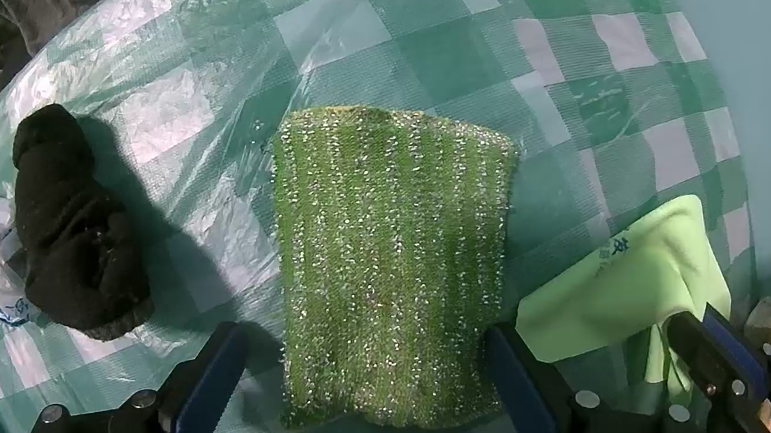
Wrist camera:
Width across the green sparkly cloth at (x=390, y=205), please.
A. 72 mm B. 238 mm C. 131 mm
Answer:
A
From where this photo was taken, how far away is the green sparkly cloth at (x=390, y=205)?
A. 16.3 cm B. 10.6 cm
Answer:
B
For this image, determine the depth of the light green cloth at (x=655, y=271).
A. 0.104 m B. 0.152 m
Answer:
A
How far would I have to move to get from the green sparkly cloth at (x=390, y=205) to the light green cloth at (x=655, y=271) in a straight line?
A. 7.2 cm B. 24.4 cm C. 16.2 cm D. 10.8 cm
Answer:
D
